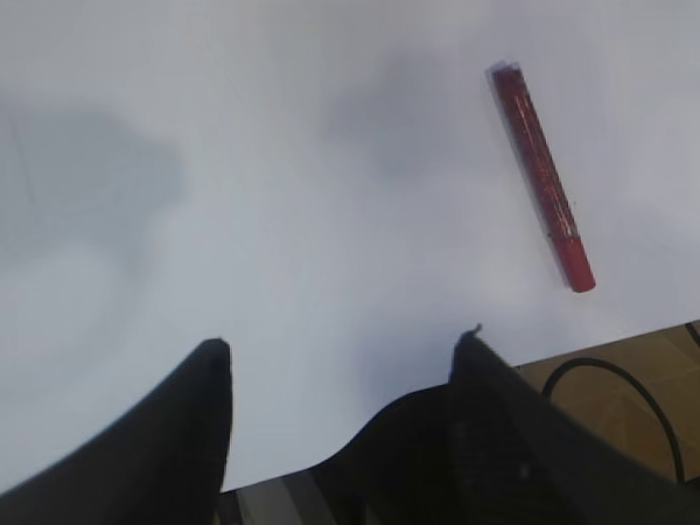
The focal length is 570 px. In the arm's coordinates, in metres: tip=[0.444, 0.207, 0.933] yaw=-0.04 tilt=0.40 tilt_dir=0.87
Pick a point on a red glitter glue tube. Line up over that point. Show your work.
Red glitter glue tube: at (509, 81)
Spot straight below the gripper: (252, 272)
Gap right in the picture ~ 0.137 m
Gap up in the picture ~ 0.100 m
Picture right, in the arm's axes = (cos(yaw), sin(yaw)) = (cos(-0.04), sin(-0.04)) = (0.999, -0.040)
Picture up, in the arm's axes = (-sin(yaw), cos(yaw)) = (0.040, 0.999)
Move = gap right * picture right + gap up * picture up = 0.137 * (0.999, -0.040) + 0.100 * (0.040, 0.999) = (0.141, 0.094) m
New position = tip + move = (0.444, 0.207) + (0.141, 0.094) = (0.585, 0.301) m
Length of the move = sqrt(0.141**2 + 0.094**2) = 0.169 m
Lined up before the move (within 0.02 m)? 0.169 >= 0.02, so no
